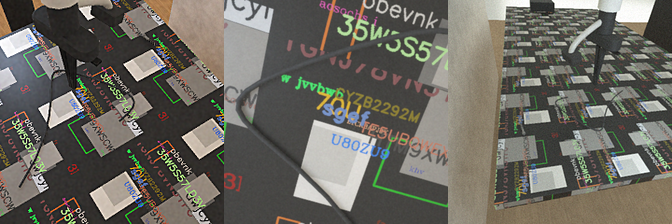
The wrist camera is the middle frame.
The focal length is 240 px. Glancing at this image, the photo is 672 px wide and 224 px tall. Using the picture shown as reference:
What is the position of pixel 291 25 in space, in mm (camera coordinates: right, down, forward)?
(-33, -66, 186)

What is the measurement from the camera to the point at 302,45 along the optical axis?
0.190 m

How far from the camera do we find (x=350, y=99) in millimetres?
198

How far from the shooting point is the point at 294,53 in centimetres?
19.2

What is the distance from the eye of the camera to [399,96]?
192 millimetres

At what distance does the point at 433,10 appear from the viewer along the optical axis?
169mm

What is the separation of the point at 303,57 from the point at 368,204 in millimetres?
147

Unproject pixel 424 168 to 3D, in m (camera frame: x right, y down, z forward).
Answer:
(0.080, 0.052, 0.209)

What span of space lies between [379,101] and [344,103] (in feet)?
0.095

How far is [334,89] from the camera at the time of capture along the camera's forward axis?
7.76 inches

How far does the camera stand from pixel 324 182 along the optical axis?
225 millimetres

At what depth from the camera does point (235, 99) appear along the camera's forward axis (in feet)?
0.691

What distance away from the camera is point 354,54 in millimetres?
186

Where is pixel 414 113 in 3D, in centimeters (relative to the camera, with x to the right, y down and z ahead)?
(6.6, 0.1, 19.4)
